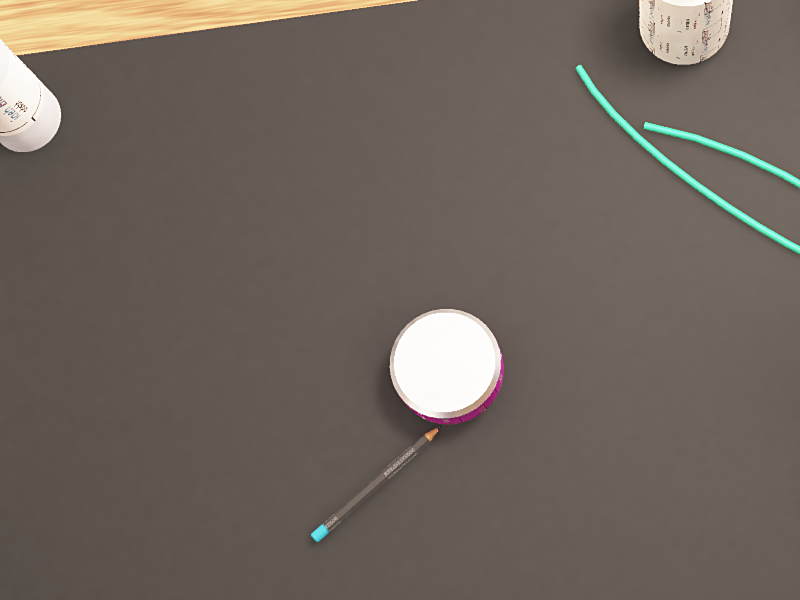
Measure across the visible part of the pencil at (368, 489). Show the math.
Physical span ≈ 12.8 cm
Edge pixels: (314, 538), (439, 426)
Span in the image = √((439 − 314)² + (538 − 426)²) = 168 px
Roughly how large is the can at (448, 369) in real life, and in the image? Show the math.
Physical span ≈ 8.8 cm
Edge pixels: (421, 315), (472, 418)
Span in the image = √((472 − 421)² + (418 − 315)²) = 115 px
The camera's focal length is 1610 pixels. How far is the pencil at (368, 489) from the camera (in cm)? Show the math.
Depth = focal length × physical span ÷ span in the image = 1610 × 12.8 ÷ 168 = 122.7 cm
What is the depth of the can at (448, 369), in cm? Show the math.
Depth = focal length × physical span ÷ span in the image = 1610 × 8.8 ÷ 115 = 123.2 cm
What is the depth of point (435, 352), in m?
1.218
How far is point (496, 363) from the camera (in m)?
1.210
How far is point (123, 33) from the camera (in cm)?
238.0
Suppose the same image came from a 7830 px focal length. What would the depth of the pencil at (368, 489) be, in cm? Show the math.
Depth = focal length × physical span ÷ span in the image = 7830 × 12.8 ÷ 168 = 596.6 cm
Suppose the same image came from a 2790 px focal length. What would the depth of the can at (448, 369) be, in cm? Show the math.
Depth = focal length × physical span ÷ span in the image = 2790 × 8.8 ÷ 115 = 213.5 cm
